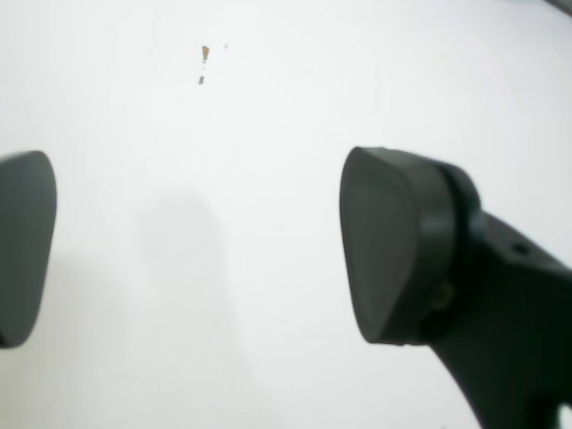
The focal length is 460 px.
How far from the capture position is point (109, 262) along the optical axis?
17.7 centimetres

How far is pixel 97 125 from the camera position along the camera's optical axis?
0.198m

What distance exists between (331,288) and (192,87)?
0.111 meters

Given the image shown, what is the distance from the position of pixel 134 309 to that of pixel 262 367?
0.175 feet

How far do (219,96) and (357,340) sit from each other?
4.79 inches

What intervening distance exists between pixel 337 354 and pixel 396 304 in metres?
0.101

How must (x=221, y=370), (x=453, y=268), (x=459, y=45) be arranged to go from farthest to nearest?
1. (x=459, y=45)
2. (x=221, y=370)
3. (x=453, y=268)

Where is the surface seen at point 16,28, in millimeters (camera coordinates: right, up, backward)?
(-137, 95, -212)

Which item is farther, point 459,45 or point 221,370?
point 459,45

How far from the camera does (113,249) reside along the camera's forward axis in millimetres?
179

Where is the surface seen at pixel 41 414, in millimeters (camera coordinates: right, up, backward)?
(-89, -73, -155)

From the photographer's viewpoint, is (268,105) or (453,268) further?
(268,105)

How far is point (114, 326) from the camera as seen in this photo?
0.169 metres

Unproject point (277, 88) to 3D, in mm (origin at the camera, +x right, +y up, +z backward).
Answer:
(-5, 59, -216)

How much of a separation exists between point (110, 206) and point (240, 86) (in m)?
0.083

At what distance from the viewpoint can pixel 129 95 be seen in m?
0.205

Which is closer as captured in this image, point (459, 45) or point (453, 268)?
point (453, 268)

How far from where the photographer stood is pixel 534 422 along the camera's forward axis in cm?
7.1

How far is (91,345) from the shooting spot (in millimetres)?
165

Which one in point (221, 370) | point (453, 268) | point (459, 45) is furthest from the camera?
point (459, 45)

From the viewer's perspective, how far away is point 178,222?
18.6cm

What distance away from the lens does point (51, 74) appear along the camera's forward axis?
20.5 centimetres

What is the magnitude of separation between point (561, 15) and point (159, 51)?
21.0 cm
